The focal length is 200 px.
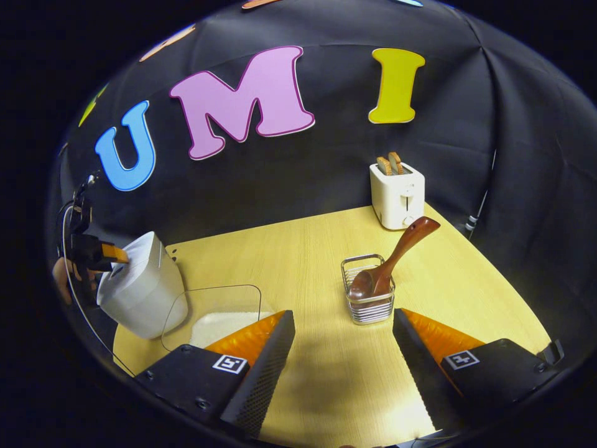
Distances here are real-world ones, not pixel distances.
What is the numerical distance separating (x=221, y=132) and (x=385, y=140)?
1.548 ft

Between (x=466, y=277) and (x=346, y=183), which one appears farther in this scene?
(x=346, y=183)

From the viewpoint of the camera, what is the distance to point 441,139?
0.464 m

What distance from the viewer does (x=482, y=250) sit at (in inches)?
20.40

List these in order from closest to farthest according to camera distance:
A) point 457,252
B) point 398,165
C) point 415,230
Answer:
point 415,230, point 457,252, point 398,165

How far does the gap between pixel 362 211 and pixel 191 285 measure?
631 millimetres

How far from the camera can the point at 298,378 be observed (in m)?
0.232

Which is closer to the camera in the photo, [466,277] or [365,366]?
[365,366]

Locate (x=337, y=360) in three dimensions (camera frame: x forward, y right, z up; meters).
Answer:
(0.250, 0.051, -0.253)

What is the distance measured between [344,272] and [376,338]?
5.79 inches

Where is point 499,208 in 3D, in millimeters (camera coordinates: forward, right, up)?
(409, 659, 69)

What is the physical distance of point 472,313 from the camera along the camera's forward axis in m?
0.221

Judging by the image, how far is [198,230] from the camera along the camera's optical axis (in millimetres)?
717

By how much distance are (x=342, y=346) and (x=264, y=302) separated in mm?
205

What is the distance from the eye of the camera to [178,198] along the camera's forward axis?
59.6 cm

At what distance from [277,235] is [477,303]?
1.946 feet

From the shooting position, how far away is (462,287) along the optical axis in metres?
0.280

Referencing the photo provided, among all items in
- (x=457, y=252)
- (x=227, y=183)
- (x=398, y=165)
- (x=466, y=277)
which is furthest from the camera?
(x=227, y=183)

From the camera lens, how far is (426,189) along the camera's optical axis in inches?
23.55

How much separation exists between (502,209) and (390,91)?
22.12 inches

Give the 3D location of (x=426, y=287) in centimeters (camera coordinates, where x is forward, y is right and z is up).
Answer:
(32.0, 25.3, -14.6)

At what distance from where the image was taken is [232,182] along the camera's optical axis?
578 millimetres
